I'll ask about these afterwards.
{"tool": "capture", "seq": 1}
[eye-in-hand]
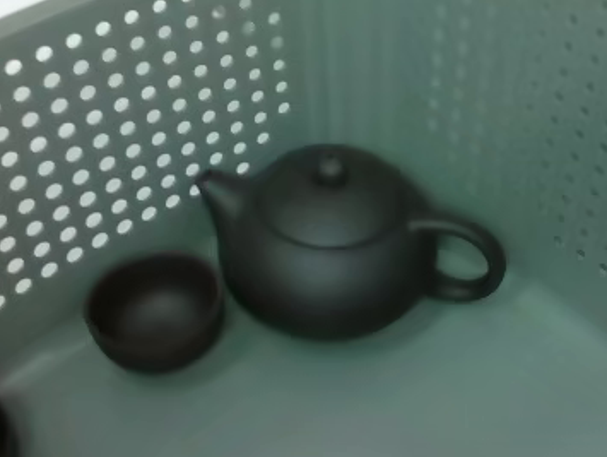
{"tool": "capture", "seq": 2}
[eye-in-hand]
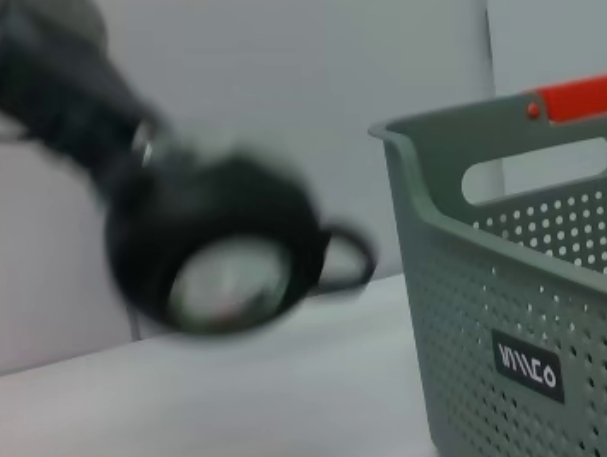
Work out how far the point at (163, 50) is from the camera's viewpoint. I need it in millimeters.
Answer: around 867 millimeters
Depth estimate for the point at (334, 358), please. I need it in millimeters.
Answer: around 799 millimeters
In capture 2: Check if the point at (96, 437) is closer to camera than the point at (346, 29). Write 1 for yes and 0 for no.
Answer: 1
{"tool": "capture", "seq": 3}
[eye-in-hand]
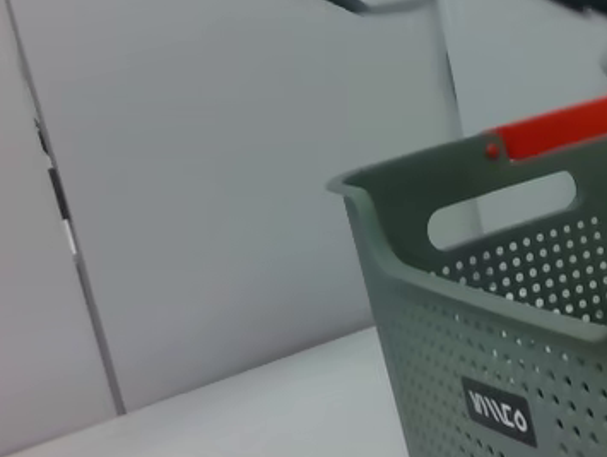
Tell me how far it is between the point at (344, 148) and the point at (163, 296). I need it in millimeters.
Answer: around 206 millimeters
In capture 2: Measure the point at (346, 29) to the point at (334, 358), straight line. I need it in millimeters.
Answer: around 297 millimeters
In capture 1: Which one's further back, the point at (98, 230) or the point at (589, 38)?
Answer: the point at (98, 230)
